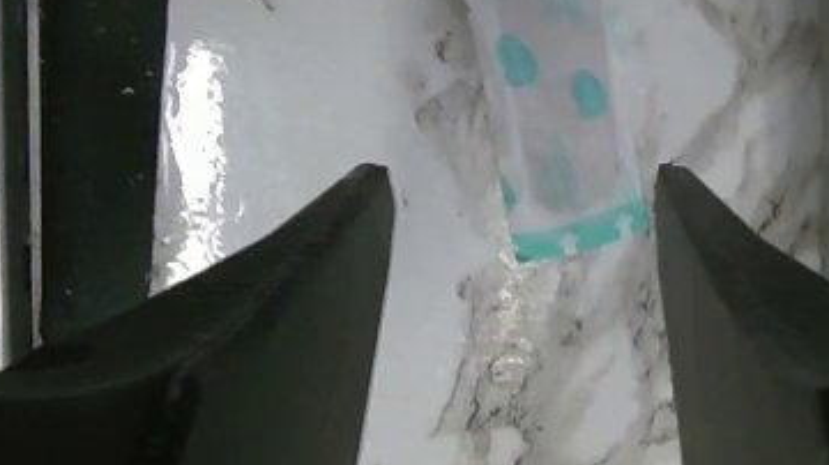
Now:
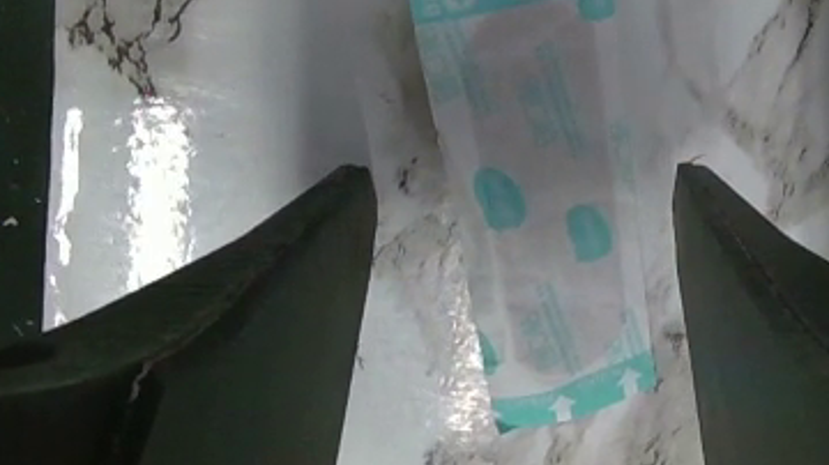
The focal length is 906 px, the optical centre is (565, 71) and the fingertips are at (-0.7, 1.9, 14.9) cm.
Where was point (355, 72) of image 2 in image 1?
out of view
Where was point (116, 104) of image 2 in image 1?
out of view
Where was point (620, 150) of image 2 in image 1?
[614, 26]
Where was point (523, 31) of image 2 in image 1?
out of view
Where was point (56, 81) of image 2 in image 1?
out of view
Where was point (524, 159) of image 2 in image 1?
[536, 30]
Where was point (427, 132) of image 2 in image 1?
[459, 10]
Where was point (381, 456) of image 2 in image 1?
[420, 289]
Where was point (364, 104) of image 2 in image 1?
out of view
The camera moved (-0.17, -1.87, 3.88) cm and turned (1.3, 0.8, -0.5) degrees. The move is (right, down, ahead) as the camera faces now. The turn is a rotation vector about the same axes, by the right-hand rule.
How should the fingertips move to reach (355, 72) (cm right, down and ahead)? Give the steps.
Same point in image 1: out of view, so can't triangulate
Depth by eye ≈ 14.6 cm
Right of the camera = (x − centre x) × depth / focal length = (355 − 565) × 14.6 / 906 = -3.4 cm
Down from the camera = (y − centre y) × depth / focal length = (72 − 71) × 14.6 / 906 = 0.0 cm
From the fingertips = (right, down, depth) − fingertips = (-3.4, 0.0, 14.6) − (-0.7, 1.9, 14.9) = (-2.7, -1.9, -0.3) cm
Between the fingers? maybe
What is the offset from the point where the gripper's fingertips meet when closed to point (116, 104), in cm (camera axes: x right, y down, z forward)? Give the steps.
Same point in image 1: out of view, so can't triangulate
Depth by eye ≈ 14.1 cm
Right of the camera = (x − centre x) × depth / focal length = (116 − 565) × 14.1 / 906 = -7.0 cm
Down from the camera = (y − centre y) × depth / focal length = (104 − 71) × 14.1 / 906 = 0.5 cm
From the fingertips = (right, down, depth) − fingertips = (-7.0, 0.5, 14.1) − (-0.7, 1.9, 14.9) = (-6.3, -1.4, -0.8) cm
Between the fingers? no
